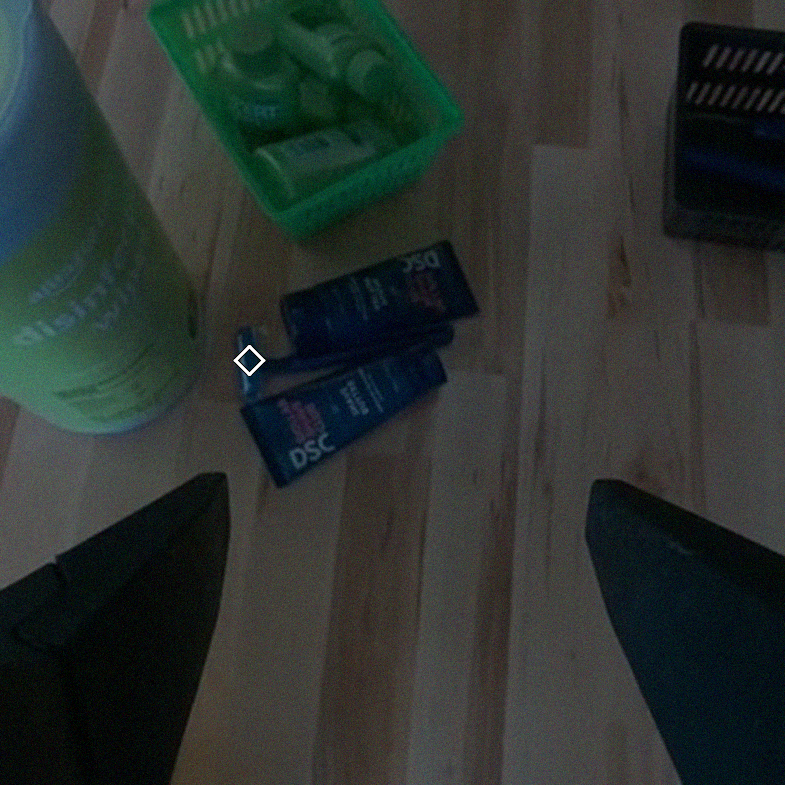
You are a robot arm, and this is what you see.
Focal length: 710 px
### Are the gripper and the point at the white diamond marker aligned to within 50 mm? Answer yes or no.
no

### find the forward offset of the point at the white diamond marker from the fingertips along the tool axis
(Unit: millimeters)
260

